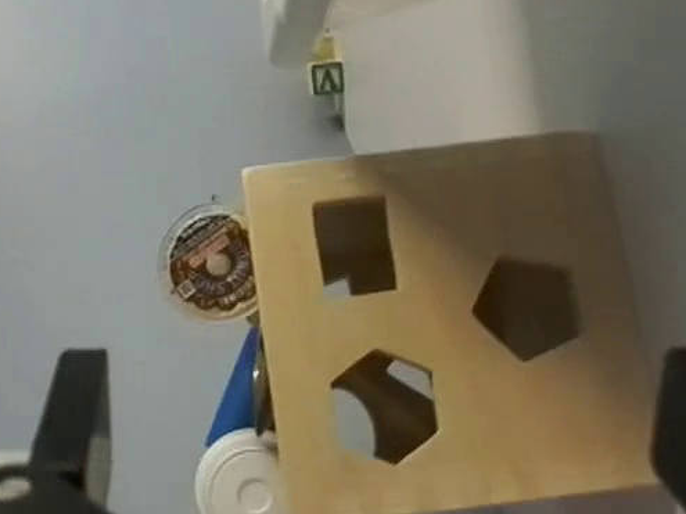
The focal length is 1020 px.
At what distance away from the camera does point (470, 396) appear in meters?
0.388

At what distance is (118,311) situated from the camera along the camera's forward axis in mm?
942

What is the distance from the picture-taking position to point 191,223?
413mm

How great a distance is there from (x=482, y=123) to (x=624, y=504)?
0.722ft

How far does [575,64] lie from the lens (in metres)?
0.438

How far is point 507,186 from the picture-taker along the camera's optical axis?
41.1 cm

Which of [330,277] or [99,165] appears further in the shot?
[99,165]

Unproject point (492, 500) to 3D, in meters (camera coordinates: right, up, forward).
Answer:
(0.053, -0.088, 0.380)

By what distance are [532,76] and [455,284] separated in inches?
5.41

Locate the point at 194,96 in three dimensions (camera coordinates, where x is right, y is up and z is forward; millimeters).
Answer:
(-165, 179, 1120)

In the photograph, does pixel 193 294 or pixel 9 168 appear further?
pixel 9 168

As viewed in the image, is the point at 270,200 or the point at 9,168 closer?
the point at 270,200

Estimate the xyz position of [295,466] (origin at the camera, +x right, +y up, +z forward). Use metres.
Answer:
(-0.018, -0.077, 0.375)

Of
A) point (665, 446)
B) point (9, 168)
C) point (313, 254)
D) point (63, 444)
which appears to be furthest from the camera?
point (9, 168)

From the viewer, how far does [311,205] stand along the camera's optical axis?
400 millimetres

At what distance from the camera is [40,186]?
1037mm

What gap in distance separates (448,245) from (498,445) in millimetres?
77

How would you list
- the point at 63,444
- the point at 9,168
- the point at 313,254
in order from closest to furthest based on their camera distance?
the point at 63,444
the point at 313,254
the point at 9,168

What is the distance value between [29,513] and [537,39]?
410 mm

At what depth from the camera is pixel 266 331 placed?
0.384 metres

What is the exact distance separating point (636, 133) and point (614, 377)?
9.0 centimetres

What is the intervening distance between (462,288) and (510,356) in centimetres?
3.1

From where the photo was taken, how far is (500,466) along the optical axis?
0.383m
